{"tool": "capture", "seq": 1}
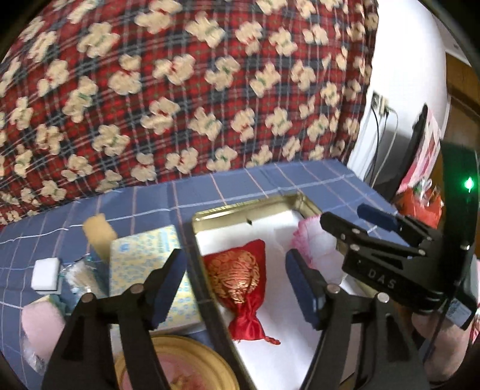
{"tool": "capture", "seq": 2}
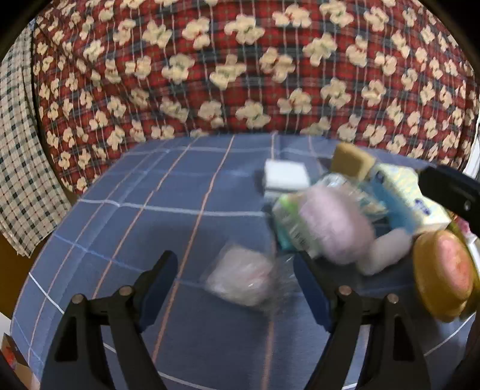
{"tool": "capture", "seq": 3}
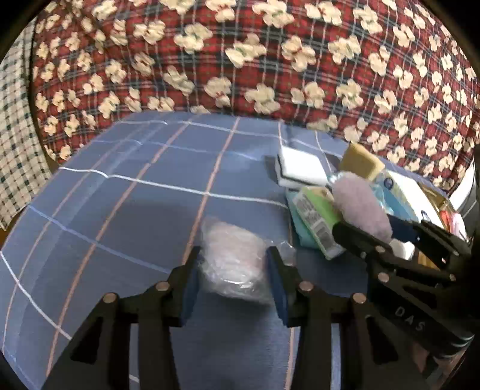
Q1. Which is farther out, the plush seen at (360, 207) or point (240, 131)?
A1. Farther: point (240, 131)

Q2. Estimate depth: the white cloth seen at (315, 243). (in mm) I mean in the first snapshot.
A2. I'd say 224 mm.

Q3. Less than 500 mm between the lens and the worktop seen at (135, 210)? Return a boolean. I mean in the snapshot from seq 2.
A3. true

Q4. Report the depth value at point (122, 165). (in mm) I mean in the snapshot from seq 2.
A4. It's 354 mm away.

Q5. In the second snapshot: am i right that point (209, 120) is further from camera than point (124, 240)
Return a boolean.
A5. true

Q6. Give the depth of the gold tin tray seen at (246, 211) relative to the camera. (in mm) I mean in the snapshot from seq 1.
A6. 291 mm.

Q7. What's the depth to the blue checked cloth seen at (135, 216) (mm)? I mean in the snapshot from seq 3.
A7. Maybe 163 mm.

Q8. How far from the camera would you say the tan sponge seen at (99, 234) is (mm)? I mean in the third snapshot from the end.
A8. About 200 mm from the camera.

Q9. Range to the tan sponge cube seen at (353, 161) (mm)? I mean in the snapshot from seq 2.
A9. 234 mm.

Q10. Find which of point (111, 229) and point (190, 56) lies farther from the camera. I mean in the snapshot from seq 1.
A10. Point (190, 56) is further.

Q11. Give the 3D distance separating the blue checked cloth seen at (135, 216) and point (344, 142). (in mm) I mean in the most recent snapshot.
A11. That's roughly 455 mm.

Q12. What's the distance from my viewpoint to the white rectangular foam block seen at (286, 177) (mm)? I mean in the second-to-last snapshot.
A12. 223 mm, roughly.

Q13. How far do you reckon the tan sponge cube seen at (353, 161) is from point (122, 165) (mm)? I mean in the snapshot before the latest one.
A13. Close to 455 mm.

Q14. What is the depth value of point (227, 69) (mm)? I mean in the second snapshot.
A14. It's about 304 mm away.

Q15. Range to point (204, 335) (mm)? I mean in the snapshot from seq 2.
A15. Its depth is about 120 mm.

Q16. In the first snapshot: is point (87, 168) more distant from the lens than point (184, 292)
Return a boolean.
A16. true

